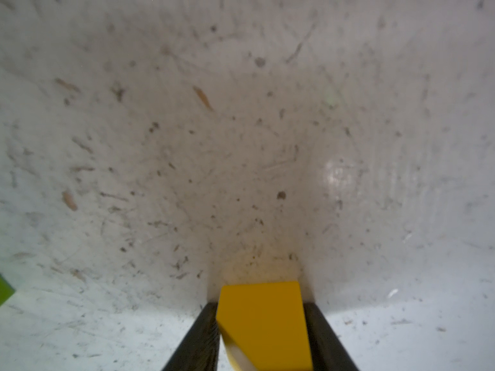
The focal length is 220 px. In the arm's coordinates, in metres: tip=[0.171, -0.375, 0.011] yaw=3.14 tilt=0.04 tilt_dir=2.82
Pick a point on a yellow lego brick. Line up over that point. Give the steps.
Yellow lego brick: at (263, 320)
Spot straight below the gripper: (261, 313)
Error right in the image ≈ 0.000 m
Error up in the image ≈ 0.020 m, ignoring height (the point only appears below the landing spot because of the viewpoint)
Image right, in the arm's axes = (cos(yaw), sin(yaw)) = (cos(3.14), sin(3.14)) = (-1.000, 0.002)
Image up, in the arm's axes = (-sin(yaw), cos(yaw)) = (-0.002, -1.000)
Move = error right × image right + error up × image up = 0.000 × (-1.000, 0.002) + 0.020 × (-0.002, -1.000) = (0.000, -0.020) m
Goal = tip + move = (0.171, -0.375) + (0.000, -0.020) = (0.171, -0.395) m
Distance to move = √(0.000² + (-0.020)²) = 0.02000 m
Lined up to begin with (within 0.02 m)? 0.02000 ≥ 0.02, so no
